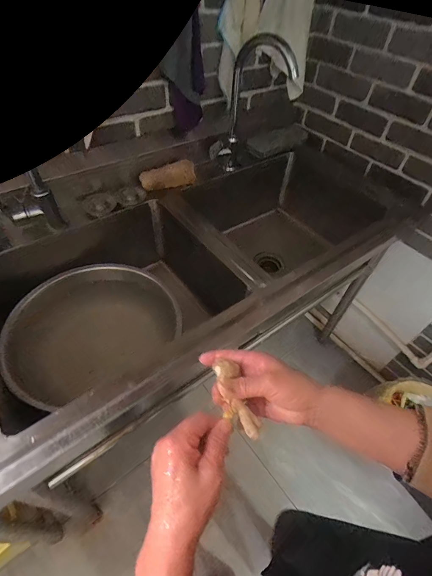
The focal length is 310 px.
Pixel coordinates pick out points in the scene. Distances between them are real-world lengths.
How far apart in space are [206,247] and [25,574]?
105.5 cm

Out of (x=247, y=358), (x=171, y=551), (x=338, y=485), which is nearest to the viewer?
(x=171, y=551)

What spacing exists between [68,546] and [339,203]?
1.492m

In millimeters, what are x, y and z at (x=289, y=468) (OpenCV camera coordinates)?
(271, 670, 1152)

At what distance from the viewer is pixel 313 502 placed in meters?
1.094

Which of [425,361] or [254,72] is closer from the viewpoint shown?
[254,72]

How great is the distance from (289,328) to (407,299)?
0.513 meters

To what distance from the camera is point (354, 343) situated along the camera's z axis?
1425mm

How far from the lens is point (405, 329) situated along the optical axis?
121.7cm

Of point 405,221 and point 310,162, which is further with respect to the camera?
point 310,162

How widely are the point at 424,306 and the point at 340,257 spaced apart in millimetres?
344

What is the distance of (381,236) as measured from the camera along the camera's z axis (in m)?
1.142

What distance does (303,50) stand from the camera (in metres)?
0.948

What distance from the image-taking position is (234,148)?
0.963 meters

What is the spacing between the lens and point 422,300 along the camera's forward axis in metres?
1.121

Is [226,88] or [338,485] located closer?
[226,88]

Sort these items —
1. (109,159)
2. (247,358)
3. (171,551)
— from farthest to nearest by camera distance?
(109,159)
(247,358)
(171,551)

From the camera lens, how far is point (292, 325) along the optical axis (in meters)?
1.502

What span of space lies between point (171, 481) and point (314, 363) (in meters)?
1.297

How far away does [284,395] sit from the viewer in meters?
0.339

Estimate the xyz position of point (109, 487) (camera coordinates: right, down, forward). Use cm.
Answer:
(-35.5, 66.2, 103.2)

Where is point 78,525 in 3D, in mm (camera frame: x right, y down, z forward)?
(-421, 728, 952)

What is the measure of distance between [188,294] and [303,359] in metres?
0.737
